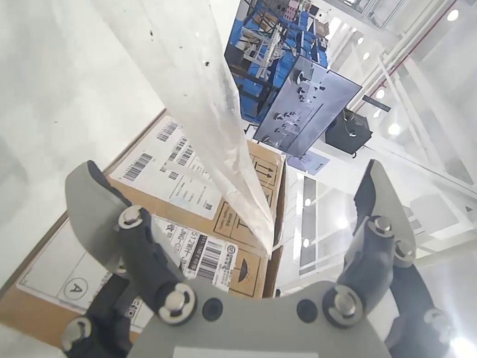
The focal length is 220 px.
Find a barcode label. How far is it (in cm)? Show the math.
Position in the image: (135, 170)
Edges: (127, 178), (148, 154)
Size in pixels = sqrt((148 - 127)^2 + (178 - 154)^2) = 32 px
Physical size: about 2.9 cm
Distance = focal length * physical size / size in pixels = 220 * 2.9 / 32 = 19.9 cm
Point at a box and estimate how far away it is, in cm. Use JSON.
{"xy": [56, 282], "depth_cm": 12.9}
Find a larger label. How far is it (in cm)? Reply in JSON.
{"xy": [164, 166], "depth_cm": 21.2}
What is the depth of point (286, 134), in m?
3.136
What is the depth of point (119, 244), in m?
0.073
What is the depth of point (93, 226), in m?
0.077
